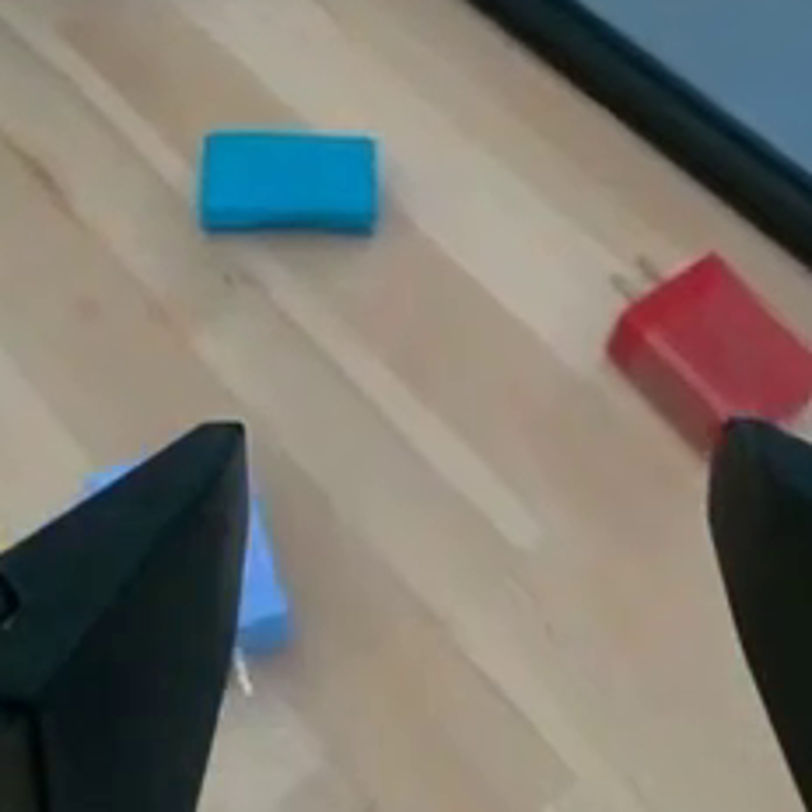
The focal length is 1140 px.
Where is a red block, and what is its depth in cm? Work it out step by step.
Position in the image: (715, 358)
Opposite edges: (663, 409), (764, 308)
Apparent size = √((764 − 663)² + (409 − 308)²) = 143 px
True size ≈ 4.7 cm
Depth = focal length × true size / apparent size = 1140 × 4.7 / 143 = 37.5 cm
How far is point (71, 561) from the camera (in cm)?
7.5
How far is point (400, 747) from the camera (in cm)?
31.2
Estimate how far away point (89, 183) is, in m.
0.418
